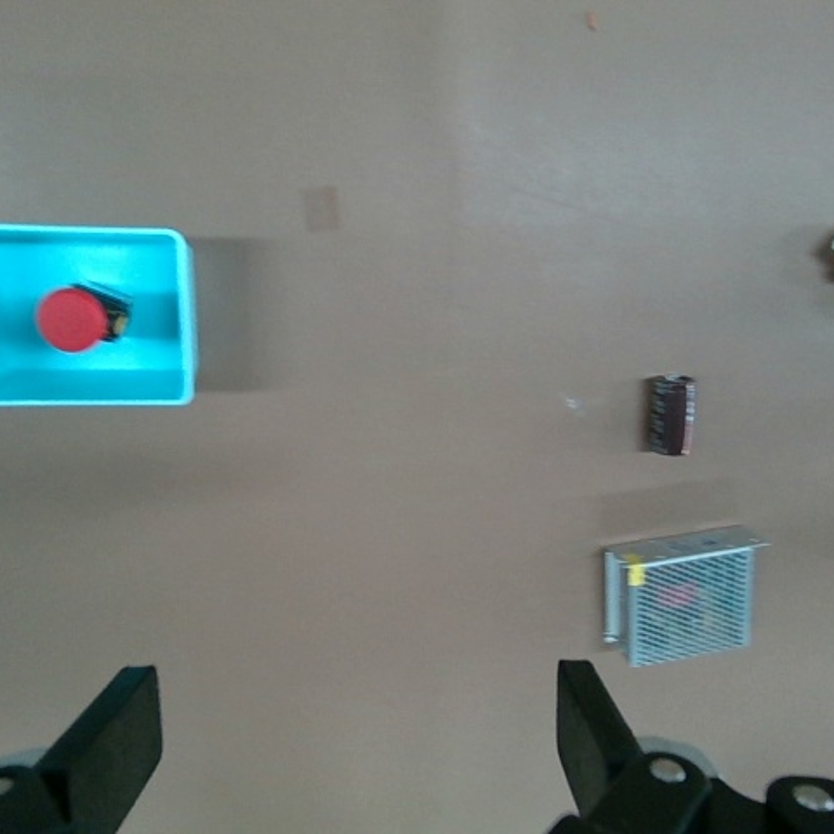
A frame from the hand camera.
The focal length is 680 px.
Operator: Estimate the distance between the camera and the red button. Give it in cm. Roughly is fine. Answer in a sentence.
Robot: I'd say 40 centimetres.
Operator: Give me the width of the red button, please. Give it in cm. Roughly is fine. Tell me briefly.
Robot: About 4 centimetres.
